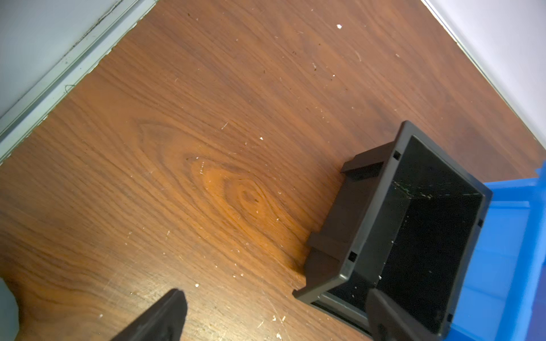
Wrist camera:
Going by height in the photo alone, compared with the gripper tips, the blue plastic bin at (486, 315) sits lower.
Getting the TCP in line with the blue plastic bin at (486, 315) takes 172 mm to the right and 68 mm down.
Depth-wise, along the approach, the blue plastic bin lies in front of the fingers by 30 mm.
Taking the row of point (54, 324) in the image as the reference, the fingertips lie above it.
